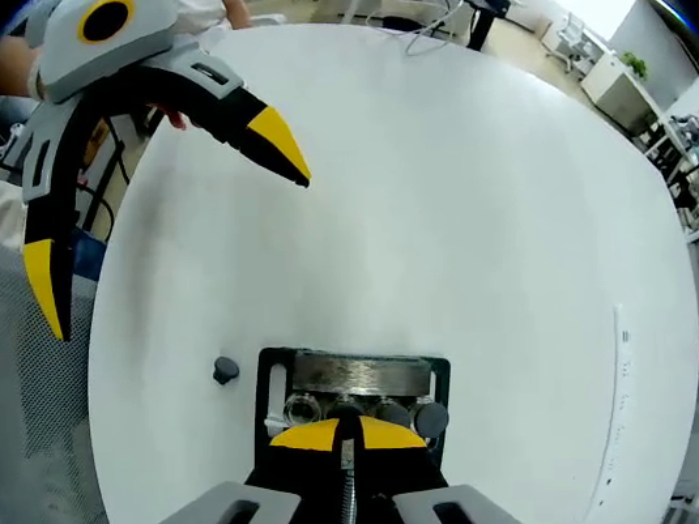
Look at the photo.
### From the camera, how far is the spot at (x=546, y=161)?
27.7 cm

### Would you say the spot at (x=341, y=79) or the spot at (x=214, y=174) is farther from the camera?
The spot at (x=341, y=79)

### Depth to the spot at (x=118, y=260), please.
19.5 cm

